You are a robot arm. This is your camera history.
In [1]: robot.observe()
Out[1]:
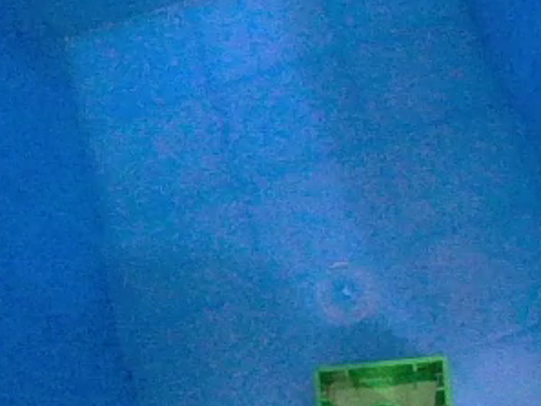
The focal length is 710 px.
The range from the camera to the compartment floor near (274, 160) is two hundred fourteen millimetres.
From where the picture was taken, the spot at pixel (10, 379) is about one hundred thirty-nine millimetres away.
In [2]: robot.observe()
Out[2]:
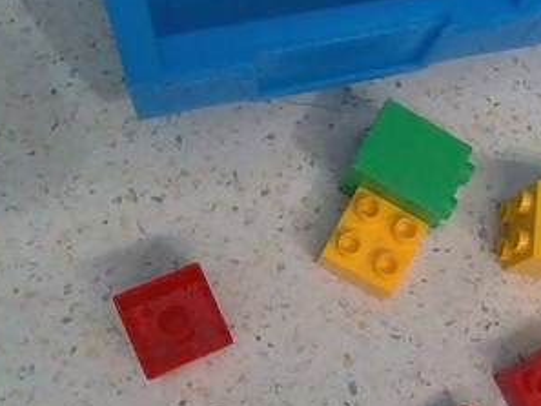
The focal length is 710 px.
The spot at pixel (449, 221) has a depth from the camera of two hundred ninety-one millimetres.
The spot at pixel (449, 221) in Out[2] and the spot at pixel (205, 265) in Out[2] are one hundred one millimetres apart.
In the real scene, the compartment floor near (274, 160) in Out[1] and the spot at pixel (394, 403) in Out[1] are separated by eighty-four millimetres, point to point.
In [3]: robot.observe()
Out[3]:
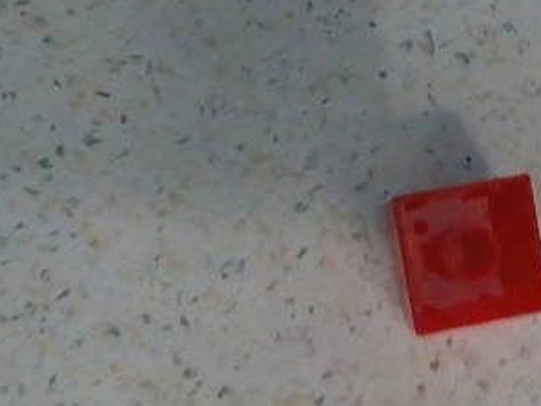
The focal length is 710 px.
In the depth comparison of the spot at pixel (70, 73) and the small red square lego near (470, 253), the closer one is the small red square lego near (470, 253).
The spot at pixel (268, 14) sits one hundred eighty-three millimetres from the camera.
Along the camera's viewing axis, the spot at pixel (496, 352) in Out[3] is one hundred seventy-three millimetres out.
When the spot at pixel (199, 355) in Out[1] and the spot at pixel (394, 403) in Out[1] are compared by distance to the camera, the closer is the spot at pixel (394, 403) in Out[1].
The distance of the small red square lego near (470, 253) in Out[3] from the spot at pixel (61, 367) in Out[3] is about one hundred three millimetres.
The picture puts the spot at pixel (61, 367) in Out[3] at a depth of one hundred eighty millimetres.
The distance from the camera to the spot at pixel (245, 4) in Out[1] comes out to two hundred thirty-six millimetres.
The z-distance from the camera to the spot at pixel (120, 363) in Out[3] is one hundred seventy-nine millimetres.
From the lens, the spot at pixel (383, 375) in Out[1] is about one hundred sixty-six millimetres away.
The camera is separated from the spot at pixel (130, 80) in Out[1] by two hundred thirty-three millimetres.
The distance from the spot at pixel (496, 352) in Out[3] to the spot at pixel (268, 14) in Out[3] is one hundred three millimetres.
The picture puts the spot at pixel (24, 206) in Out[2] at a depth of two hundred eighty-three millimetres.
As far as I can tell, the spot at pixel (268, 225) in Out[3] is one hundred seventy-nine millimetres from the camera.
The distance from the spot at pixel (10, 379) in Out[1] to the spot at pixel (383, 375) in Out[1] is eighty millimetres.
